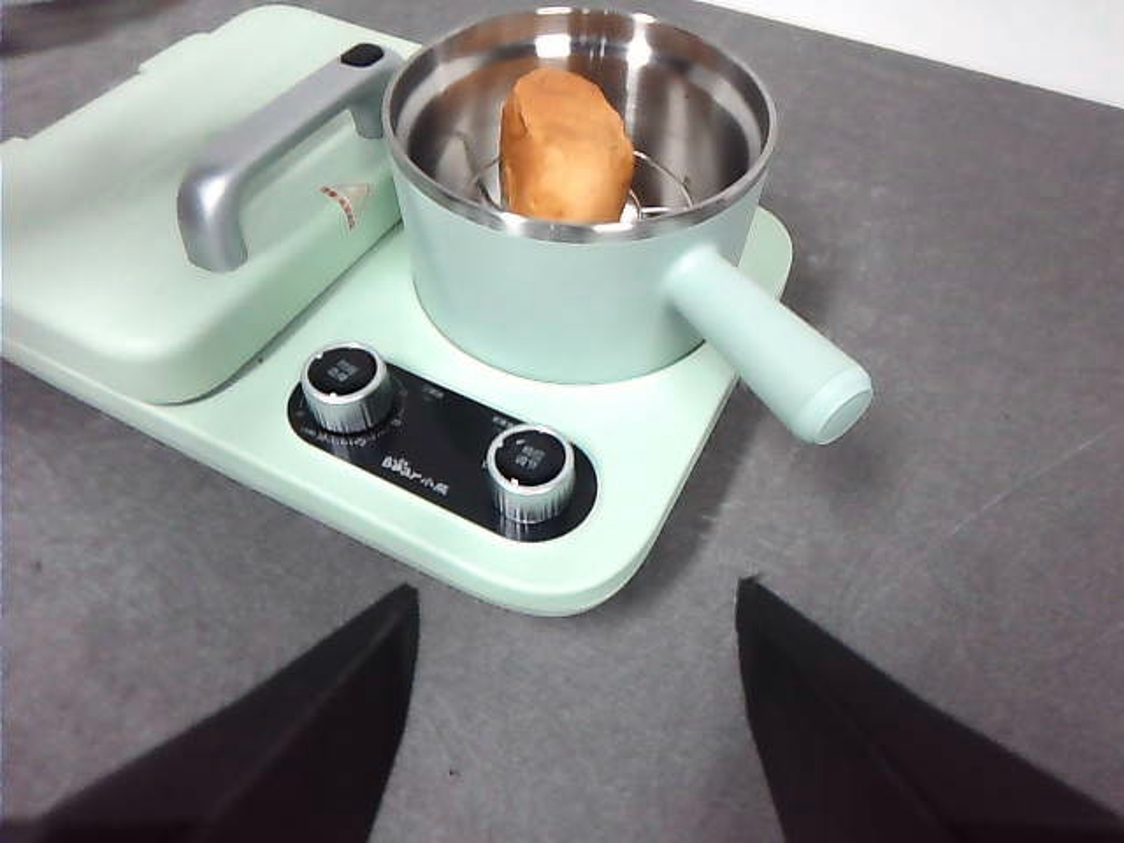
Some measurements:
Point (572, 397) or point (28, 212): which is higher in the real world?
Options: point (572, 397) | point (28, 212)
point (28, 212)
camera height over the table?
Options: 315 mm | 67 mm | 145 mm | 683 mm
315 mm
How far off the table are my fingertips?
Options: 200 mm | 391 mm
200 mm
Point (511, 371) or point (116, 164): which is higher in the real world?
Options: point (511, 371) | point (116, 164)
point (116, 164)
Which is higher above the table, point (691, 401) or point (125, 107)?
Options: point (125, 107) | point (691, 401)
point (125, 107)
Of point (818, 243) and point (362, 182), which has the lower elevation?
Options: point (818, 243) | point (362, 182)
point (818, 243)
